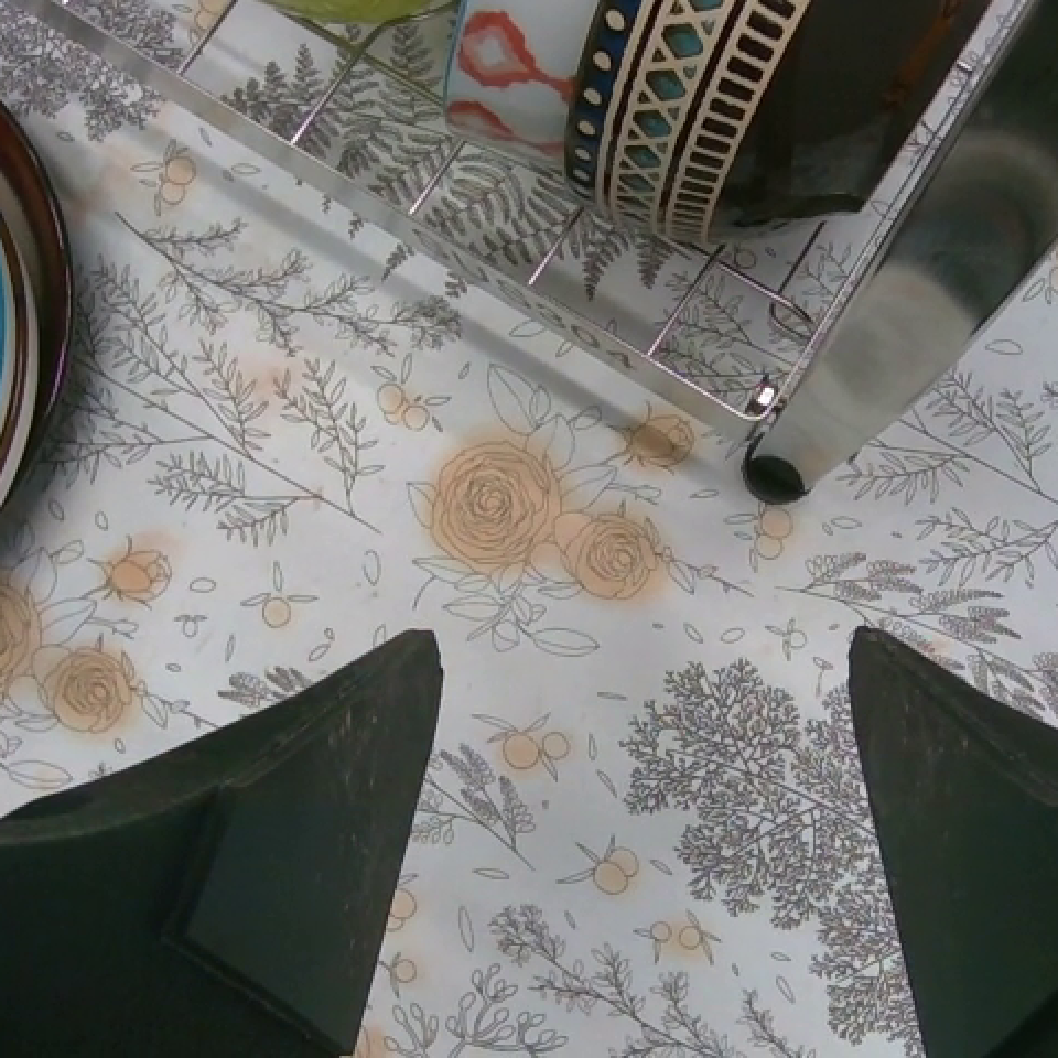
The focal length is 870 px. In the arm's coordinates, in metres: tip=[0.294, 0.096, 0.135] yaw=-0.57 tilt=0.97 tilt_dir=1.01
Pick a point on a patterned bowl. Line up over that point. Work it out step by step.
Patterned bowl: at (726, 120)
Going straight down, the gripper lands at: (653, 639)
Gap right in the picture ≈ 0.015 m
Gap up in the picture ≈ 0.097 m
Picture right, in the arm's axes = (cos(yaw), sin(yaw)) = (cos(-0.57), sin(-0.57)) = (0.842, -0.540)
Picture up, in the arm's axes = (-sin(yaw), cos(yaw)) = (0.540, 0.842)
Move = gap right · picture right + gap up · picture up = 0.015 · (0.842, -0.540) + 0.097 · (0.540, 0.842) = (0.065, 0.074) m
New position = tip + move = (0.294, 0.096) + (0.065, 0.074) = (0.359, 0.170) m
Length of the move = √(0.065² + 0.074²) = 0.098 m
Lined up already (within 0.02 m)? 0.098 ≥ 0.02, so no
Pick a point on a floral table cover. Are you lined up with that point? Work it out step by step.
Floral table cover: at (320, 452)
Going straight down, the gripper lands at: (653, 639)
Gap right in the picture ≈ -0.107 m
Gap up in the picture ≈ 0.058 m
Picture right, in the arm's axes = (cos(yaw), sin(yaw)) = (cos(-0.57), sin(-0.57)) = (0.842, -0.540)
Picture up, in the arm's axes = (-sin(yaw), cos(yaw)) = (0.540, 0.842)
Move = gap right · picture right + gap up · picture up = -0.107 · (0.842, -0.540) + 0.058 · (0.540, 0.842) = (-0.059, 0.107) m
New position = tip + move = (0.294, 0.096) + (-0.059, 0.107) = (0.235, 0.203) m
Length of the move = √((-0.059)² + 0.107²) = 0.122 m
Lined up (within 0.02 m)? 0.122 ≥ 0.02, so no
